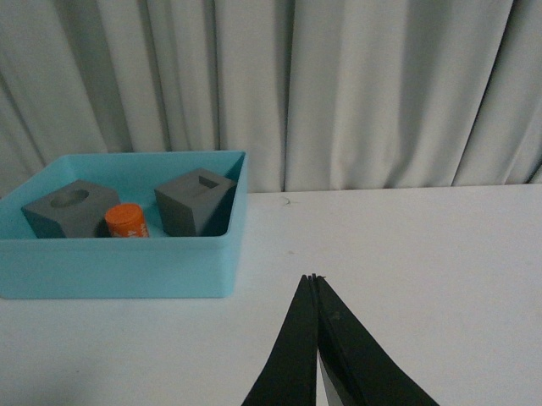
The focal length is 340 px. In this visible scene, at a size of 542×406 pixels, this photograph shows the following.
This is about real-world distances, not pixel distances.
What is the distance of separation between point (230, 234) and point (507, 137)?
0.522 metres

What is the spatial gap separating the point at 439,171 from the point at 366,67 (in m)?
0.254

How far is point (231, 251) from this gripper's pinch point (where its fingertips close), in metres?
0.299

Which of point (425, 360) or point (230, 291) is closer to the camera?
point (425, 360)

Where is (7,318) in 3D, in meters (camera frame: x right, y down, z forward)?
(-0.323, 0.136, 0.408)

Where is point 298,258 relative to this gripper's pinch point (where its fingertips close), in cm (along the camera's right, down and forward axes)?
(3.1, 5.2, 38.9)

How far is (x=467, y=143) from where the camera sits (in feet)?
1.971

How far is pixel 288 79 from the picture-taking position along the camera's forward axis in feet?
1.731

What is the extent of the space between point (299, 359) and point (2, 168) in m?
0.751

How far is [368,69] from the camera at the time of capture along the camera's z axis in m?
0.518

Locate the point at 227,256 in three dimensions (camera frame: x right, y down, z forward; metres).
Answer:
(-0.050, 0.056, 0.383)

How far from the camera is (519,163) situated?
63.6cm

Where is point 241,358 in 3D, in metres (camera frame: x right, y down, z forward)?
(-0.032, 0.160, 0.356)

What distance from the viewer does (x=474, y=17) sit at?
464 millimetres

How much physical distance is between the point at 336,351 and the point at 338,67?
1.614 ft

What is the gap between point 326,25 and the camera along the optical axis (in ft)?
1.512

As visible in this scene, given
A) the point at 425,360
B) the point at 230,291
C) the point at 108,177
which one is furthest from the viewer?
the point at 108,177

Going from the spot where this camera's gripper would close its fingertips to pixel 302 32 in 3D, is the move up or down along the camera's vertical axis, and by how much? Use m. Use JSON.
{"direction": "up", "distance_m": 0.267}

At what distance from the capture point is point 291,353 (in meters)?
0.068

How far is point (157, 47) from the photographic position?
482 mm

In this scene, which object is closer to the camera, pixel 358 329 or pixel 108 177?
pixel 358 329

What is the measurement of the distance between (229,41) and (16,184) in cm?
49.6

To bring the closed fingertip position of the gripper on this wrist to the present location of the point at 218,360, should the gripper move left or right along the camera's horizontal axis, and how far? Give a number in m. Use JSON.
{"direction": "left", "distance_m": 0.064}

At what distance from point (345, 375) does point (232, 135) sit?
53.4cm

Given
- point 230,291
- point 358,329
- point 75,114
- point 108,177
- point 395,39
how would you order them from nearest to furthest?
1. point 358,329
2. point 230,291
3. point 395,39
4. point 75,114
5. point 108,177

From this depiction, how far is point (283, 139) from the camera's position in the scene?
588 mm

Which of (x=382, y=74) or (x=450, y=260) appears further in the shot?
(x=382, y=74)
